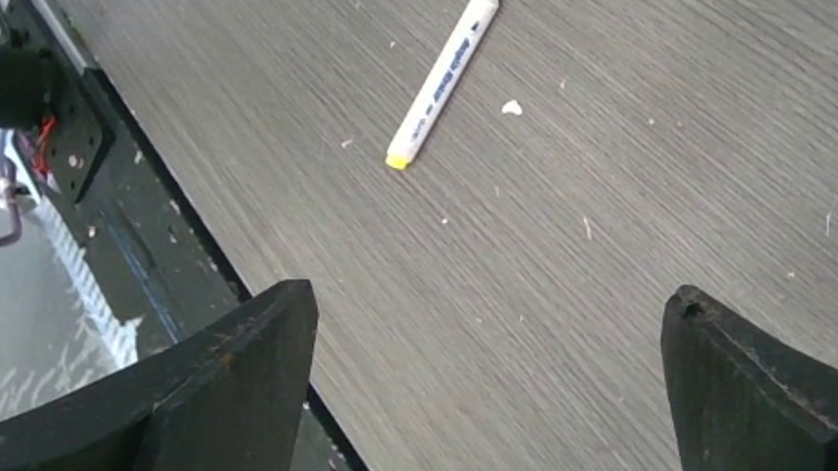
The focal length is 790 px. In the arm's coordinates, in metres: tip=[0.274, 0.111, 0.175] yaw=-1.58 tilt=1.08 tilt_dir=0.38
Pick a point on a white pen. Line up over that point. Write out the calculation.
White pen: at (471, 26)
Where the gripper would land: (748, 285)
Offset right in the picture ≈ -0.119 m
Offset up in the picture ≈ 0.115 m
Picture right, in the arm's axes = (cos(yaw), sin(yaw)) = (cos(-1.58), sin(-1.58)) = (-0.009, -1.000)
Picture up, in the arm's axes = (-sin(yaw), cos(yaw)) = (1.000, -0.009)
Move = offset right × picture right + offset up × picture up = -0.119 × (-0.009, -1.000) + 0.115 × (1.000, -0.009) = (0.116, 0.118) m
Goal = tip + move = (0.274, 0.111) + (0.116, 0.118) = (0.390, 0.229) m
Length of the move = √(0.116² + 0.118²) = 0.165 m
Already lined up (within 0.02 m)? 0.165 ≥ 0.02, so no
